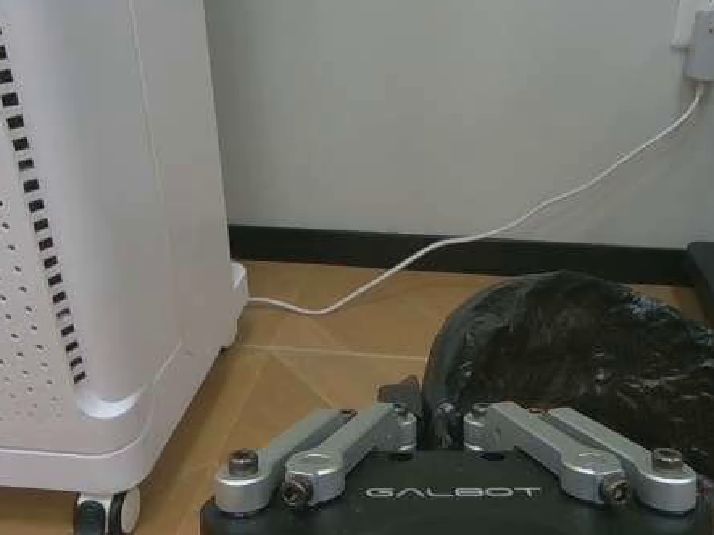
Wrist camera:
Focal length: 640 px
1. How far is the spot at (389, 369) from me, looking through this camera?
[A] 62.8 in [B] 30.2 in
[B]
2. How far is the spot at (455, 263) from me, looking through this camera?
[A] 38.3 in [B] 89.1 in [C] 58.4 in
[A]
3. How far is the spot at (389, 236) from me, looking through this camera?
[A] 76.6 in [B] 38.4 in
[B]
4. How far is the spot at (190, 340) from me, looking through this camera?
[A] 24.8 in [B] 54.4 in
[A]
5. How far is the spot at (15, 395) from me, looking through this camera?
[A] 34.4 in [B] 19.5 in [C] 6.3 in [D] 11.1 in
[B]
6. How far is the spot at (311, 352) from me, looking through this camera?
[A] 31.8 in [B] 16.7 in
[A]
